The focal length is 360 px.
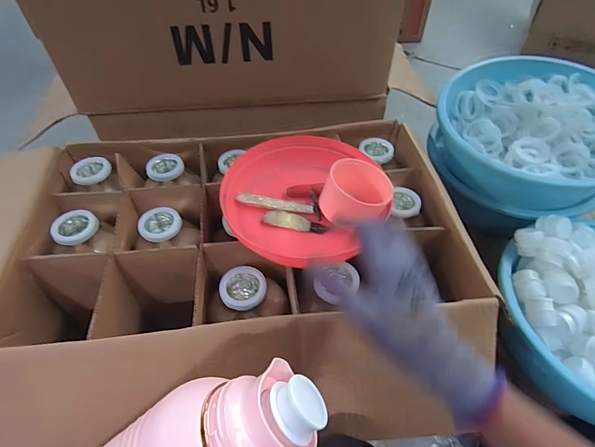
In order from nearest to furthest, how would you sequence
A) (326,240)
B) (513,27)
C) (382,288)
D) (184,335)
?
(382,288), (184,335), (326,240), (513,27)

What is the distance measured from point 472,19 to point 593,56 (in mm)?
927

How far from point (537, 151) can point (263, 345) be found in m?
0.620

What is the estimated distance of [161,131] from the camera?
0.736 m

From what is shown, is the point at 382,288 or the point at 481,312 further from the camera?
the point at 481,312

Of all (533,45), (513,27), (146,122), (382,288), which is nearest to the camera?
(382,288)

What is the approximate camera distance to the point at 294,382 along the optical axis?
0.847ft

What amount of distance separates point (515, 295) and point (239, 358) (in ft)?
1.416

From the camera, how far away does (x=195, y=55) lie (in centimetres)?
60.8

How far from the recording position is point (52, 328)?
0.550m

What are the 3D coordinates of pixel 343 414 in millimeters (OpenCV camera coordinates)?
(57, 235, 446)

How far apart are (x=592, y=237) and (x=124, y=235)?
0.740m

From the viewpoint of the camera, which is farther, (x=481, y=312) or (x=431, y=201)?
(x=431, y=201)

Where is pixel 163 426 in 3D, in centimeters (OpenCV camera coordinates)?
(-9.1, 13.8, 24.6)

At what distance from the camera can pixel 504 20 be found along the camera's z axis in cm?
221.8

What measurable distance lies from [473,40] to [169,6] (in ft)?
6.689

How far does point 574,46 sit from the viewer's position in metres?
1.598

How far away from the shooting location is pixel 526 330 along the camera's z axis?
0.525 metres

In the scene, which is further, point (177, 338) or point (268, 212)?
point (268, 212)

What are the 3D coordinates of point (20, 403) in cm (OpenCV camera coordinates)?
(-30.8, 20.1, 40.4)

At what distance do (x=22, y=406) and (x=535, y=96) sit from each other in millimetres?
961

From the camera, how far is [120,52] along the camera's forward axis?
2.404ft

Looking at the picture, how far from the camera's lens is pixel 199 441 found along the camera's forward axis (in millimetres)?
237
